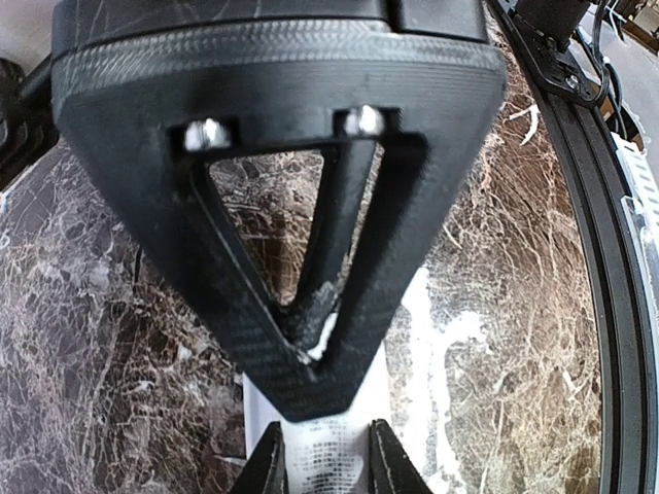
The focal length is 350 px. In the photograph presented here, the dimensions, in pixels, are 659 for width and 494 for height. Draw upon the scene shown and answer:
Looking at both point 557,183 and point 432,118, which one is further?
point 557,183

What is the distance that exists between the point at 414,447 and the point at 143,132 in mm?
134

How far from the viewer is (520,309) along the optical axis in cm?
14.5

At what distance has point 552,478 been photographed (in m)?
0.113

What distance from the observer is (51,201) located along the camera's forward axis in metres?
0.142

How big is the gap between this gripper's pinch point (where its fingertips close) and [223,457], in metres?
0.047

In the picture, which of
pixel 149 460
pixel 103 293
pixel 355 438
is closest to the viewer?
pixel 355 438

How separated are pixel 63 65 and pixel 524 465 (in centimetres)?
18.7

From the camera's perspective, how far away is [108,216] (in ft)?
0.467

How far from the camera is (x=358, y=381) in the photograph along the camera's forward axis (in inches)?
2.80

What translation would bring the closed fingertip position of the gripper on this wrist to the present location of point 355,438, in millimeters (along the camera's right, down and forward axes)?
(7, -5, -10)

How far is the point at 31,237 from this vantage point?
13.3 cm

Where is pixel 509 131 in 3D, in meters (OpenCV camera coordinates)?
(0.119, -0.074, 0.194)

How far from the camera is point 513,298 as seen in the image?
0.482 ft

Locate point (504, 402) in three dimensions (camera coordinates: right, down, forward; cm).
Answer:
(7.8, 6.6, 12.7)

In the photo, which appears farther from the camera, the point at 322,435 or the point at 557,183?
the point at 557,183

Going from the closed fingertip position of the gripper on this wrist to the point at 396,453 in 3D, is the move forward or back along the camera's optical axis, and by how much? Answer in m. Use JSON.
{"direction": "back", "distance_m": 0.021}

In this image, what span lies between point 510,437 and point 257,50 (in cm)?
16.0

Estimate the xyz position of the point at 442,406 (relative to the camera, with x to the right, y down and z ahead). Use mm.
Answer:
(48, 62, 125)

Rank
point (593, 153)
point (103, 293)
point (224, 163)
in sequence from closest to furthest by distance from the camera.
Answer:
point (103, 293) < point (224, 163) < point (593, 153)

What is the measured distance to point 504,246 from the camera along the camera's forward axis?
0.158m

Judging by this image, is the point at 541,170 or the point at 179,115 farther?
the point at 541,170

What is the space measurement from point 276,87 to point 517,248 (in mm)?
158

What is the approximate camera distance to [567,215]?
0.566 feet

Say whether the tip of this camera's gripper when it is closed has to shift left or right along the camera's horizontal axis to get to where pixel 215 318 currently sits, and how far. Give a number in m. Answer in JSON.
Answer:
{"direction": "left", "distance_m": 0.020}

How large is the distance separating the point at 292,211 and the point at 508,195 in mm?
116

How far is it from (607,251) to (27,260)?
0.316 meters
